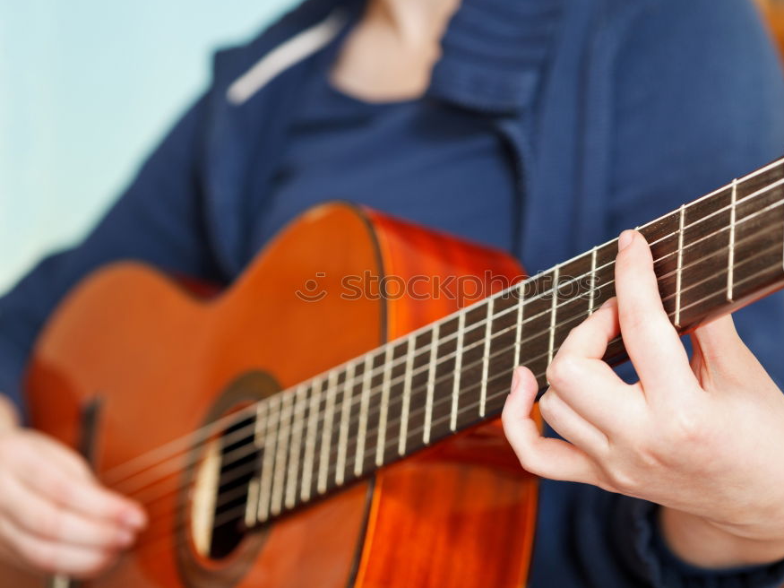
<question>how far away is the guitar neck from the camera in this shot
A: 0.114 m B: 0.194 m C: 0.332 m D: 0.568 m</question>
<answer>D</answer>
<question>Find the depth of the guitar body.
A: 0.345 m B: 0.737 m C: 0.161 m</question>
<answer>B</answer>
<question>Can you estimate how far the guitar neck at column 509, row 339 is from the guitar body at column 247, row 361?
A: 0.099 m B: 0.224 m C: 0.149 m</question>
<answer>B</answer>
